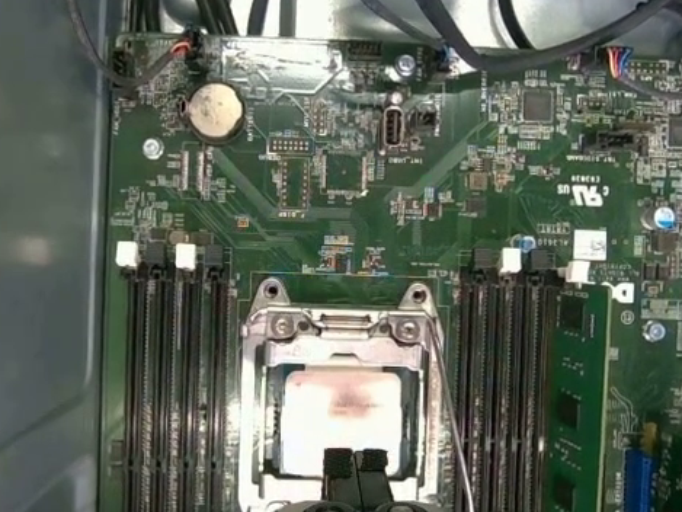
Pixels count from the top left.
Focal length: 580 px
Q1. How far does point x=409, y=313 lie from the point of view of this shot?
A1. 21.6 cm

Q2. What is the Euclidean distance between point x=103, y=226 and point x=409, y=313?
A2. 11.8 cm

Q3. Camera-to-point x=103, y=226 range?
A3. 21.3 cm

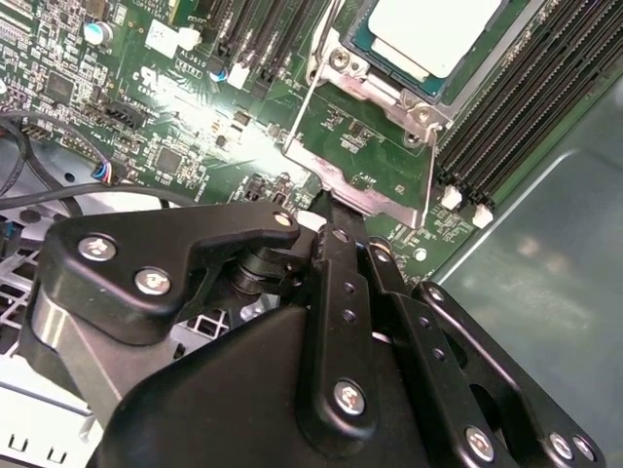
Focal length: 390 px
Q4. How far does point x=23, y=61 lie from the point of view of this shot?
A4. 17.6 cm

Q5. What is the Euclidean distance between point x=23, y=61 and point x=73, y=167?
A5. 5.7 cm

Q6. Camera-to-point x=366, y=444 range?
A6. 6.0 cm

